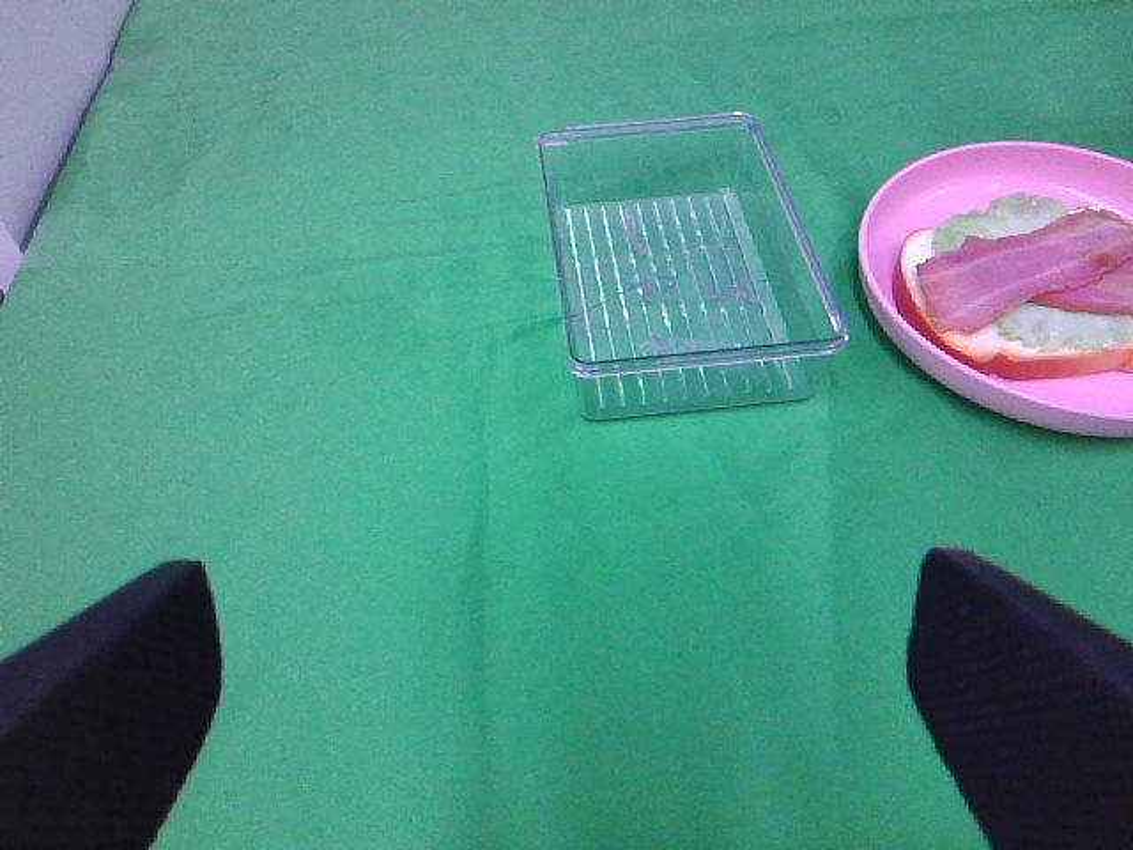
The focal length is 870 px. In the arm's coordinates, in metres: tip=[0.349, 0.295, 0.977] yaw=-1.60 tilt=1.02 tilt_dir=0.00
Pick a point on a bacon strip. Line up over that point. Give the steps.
Bacon strip: at (974, 282)
Spot straight below the gripper: below the image
Offset right in the image ≈ 0.211 m
Offset up in the image ≈ 0.275 m
Image right, in the arm's axes = (cos(yaw), sin(yaw)) = (cos(-1.60), sin(-1.60)) = (-0.029, -1.000)
Image up, in the arm's axes = (-sin(yaw), cos(yaw)) = (1.000, -0.029)
Move = offset right × image right + offset up × image up = 0.211 × (-0.029, -1.000) + 0.275 × (1.000, -0.029) = (0.269, -0.219) m
Target = tip + move = (0.349, 0.295) + (0.269, -0.219) = (0.618, 0.076) m
Distance to move = √(0.269² + (-0.219)²) = 0.347 m
Lined up before the move (within 0.02 m)? 0.347 ≥ 0.02, so no
